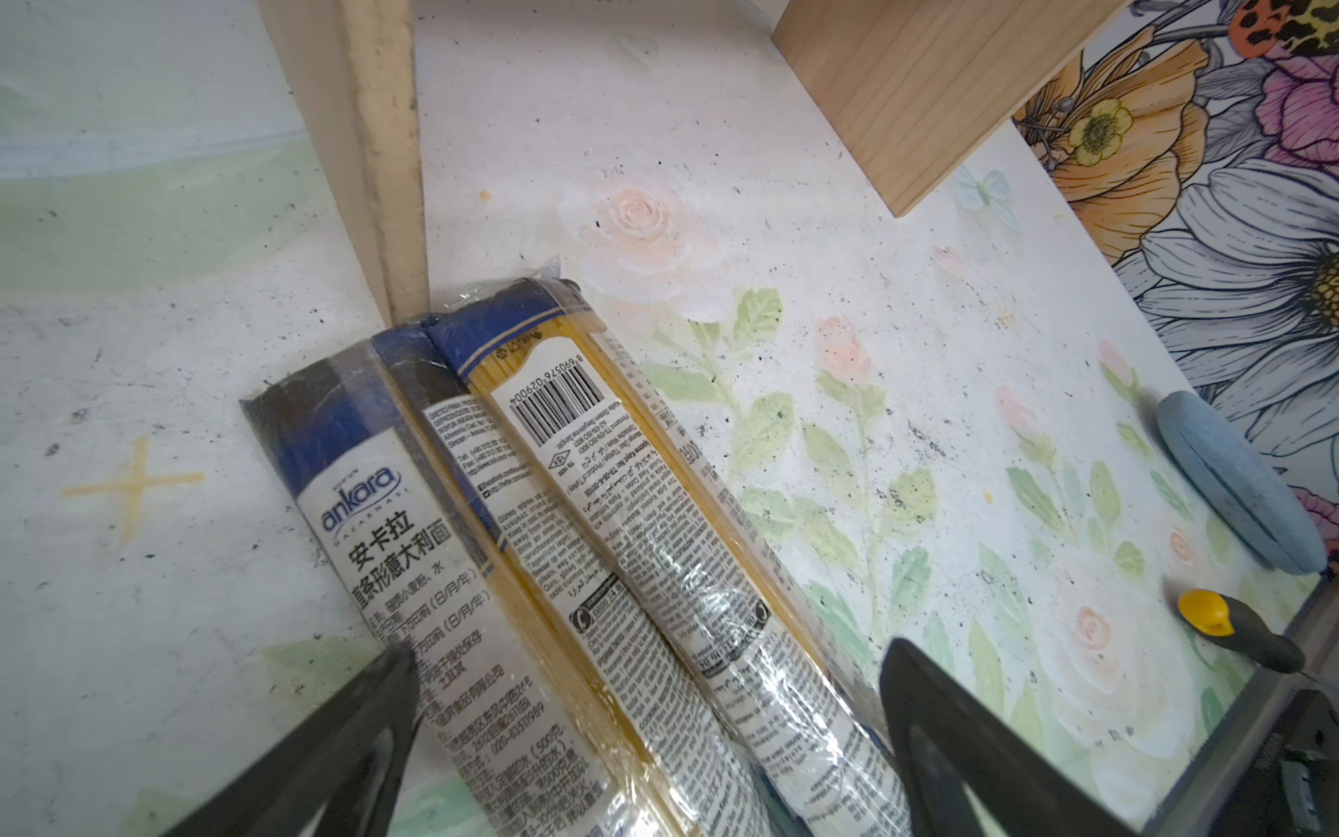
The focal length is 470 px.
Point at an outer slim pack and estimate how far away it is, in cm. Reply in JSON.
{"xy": [523, 338], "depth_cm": 17.8}
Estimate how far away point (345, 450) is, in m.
0.154
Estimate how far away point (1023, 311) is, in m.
0.410
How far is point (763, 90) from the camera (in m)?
0.392
